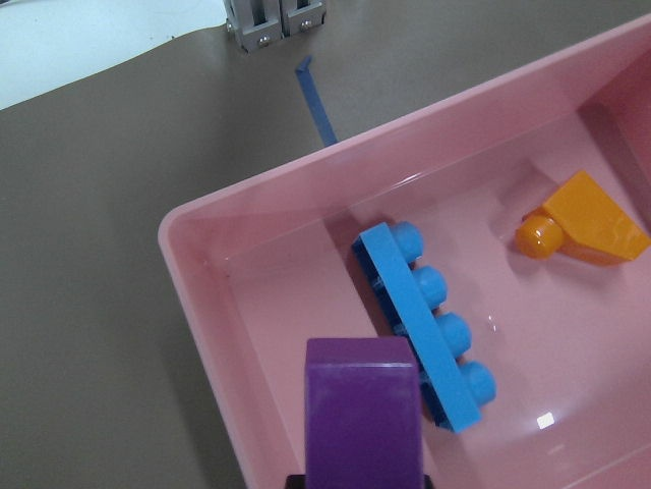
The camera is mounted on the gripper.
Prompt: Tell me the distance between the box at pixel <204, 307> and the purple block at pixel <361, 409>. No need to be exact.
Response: 141 millimetres

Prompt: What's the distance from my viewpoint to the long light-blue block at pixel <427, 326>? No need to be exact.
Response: 287 millimetres

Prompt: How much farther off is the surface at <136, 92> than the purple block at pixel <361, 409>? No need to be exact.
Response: 229 millimetres

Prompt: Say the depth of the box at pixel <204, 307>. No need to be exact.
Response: 240 millimetres

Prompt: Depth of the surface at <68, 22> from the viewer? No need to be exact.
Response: 356 millimetres

